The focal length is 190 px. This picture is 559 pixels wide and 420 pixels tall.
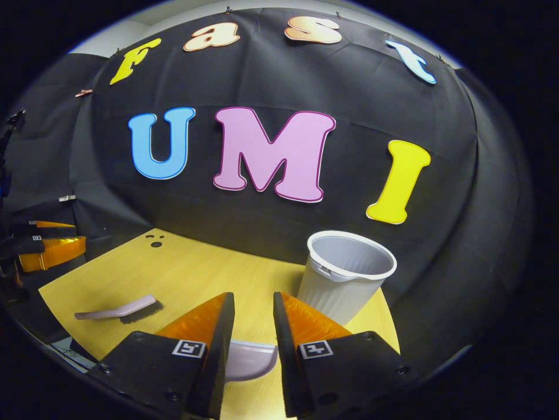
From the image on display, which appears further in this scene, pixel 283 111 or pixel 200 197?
pixel 200 197

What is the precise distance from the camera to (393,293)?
68.8 cm

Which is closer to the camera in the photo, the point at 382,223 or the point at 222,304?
the point at 222,304

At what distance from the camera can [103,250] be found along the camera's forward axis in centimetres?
57.5

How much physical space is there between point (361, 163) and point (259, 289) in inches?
21.65

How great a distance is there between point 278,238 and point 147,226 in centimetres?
62.5

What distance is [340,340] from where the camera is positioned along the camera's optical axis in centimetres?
6.5

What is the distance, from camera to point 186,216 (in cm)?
65.7

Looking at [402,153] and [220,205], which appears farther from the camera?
[220,205]

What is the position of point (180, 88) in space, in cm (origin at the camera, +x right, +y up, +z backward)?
(-29.4, 44.5, -40.7)

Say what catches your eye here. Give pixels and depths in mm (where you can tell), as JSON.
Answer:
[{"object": "small broom", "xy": [117, 311]}, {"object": "dustpan", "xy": [249, 359]}, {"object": "worktop", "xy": [208, 274]}, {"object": "garbage bin", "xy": [345, 274], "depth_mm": 308}]

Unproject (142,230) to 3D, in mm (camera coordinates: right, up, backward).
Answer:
(-653, -111, -715)

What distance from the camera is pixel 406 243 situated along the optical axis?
0.565 metres

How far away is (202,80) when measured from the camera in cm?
39.6

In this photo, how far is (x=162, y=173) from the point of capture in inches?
22.02

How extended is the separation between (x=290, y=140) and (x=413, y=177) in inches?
15.27

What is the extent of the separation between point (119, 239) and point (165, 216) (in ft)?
1.131

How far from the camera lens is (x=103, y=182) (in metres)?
0.563
